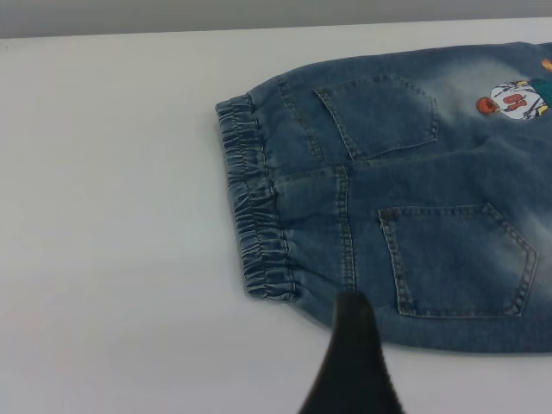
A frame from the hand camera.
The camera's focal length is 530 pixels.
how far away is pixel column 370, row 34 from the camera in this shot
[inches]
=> Approximately 29.7 inches
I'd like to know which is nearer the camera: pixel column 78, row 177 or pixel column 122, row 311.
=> Pixel column 122, row 311
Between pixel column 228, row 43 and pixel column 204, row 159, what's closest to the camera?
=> Pixel column 204, row 159
